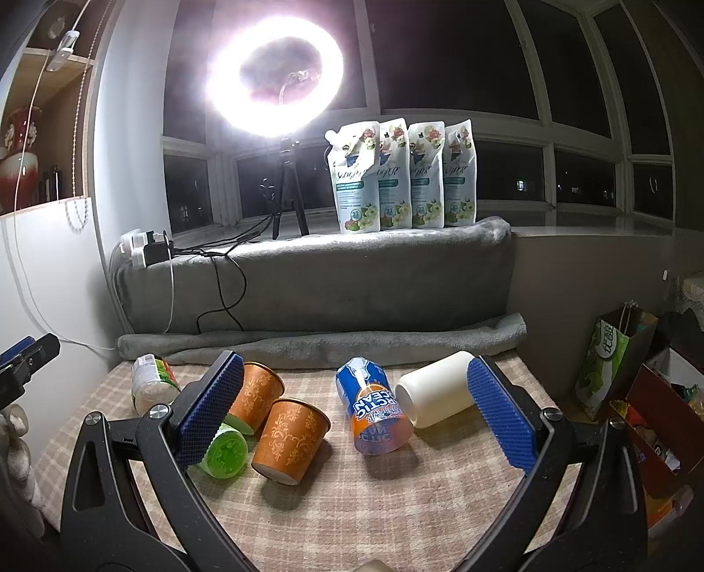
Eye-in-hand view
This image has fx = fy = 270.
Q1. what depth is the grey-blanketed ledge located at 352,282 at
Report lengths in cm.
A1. 43.1

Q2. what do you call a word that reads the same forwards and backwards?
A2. it's called a palindrome.

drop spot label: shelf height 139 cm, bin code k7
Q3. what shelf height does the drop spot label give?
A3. the label gives a shelf height of 139 cm.

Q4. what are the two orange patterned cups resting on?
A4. they're resting on a checked cloth.

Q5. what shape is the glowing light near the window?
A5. a round ring

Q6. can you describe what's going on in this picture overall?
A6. a few cups and containers are scattered on a checked cloth, with black and blue gripper jaws reaching in from the front. behind them is a grey-covered ledge, a row of pouches and a bright light by some windows. it looks dark outside.

